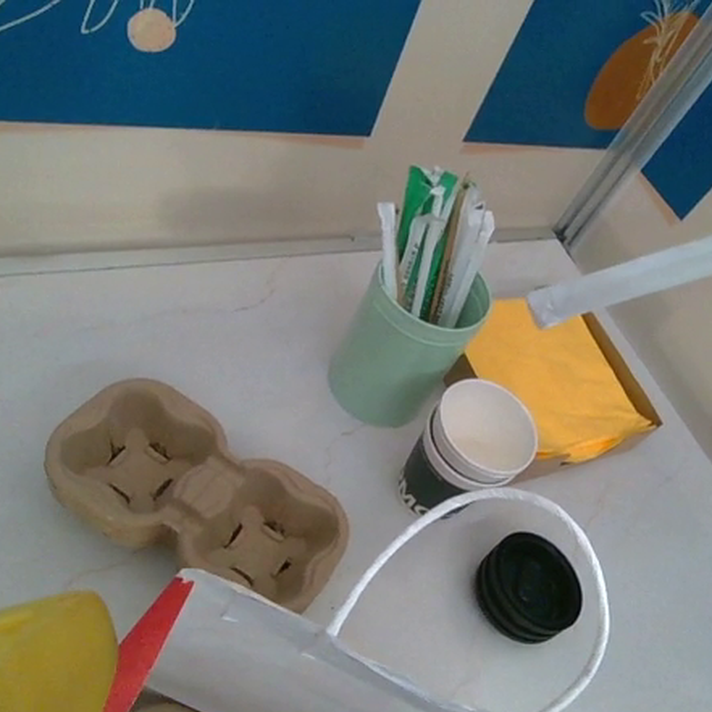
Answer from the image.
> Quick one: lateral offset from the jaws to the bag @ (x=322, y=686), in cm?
5.0 cm left.
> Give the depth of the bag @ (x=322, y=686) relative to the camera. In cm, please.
About 30.6 cm.
